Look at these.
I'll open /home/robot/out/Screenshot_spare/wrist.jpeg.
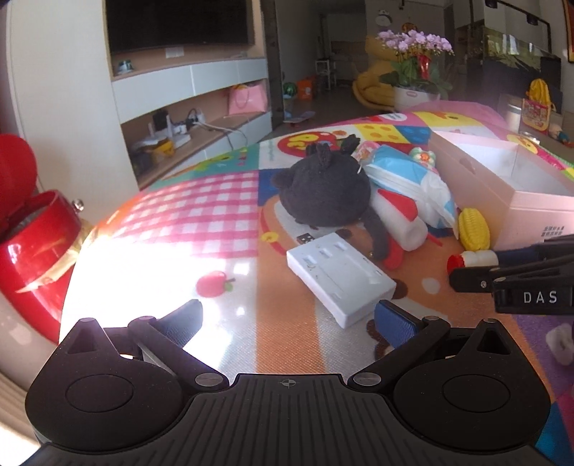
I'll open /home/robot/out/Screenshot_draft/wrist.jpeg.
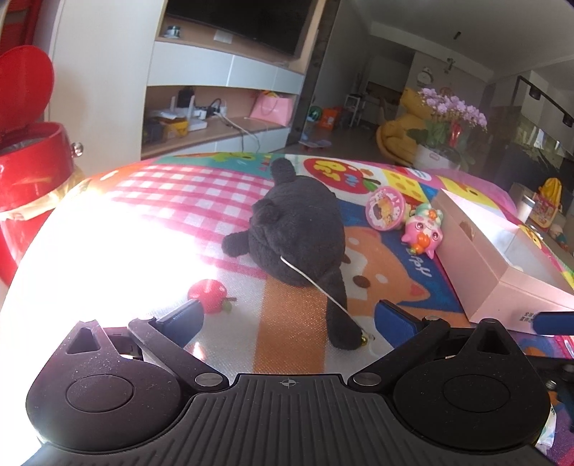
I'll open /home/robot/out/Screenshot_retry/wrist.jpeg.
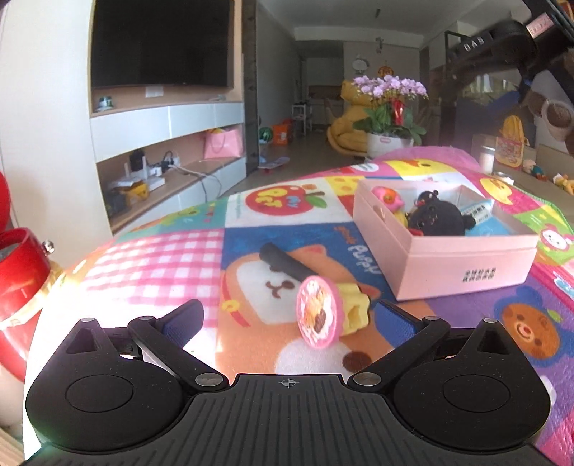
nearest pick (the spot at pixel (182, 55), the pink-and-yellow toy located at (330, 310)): The pink-and-yellow toy located at (330, 310)
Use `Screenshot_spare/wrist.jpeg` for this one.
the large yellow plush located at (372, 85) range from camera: 168.2 centimetres
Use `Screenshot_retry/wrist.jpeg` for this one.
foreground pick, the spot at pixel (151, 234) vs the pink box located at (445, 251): The pink box located at (445, 251)
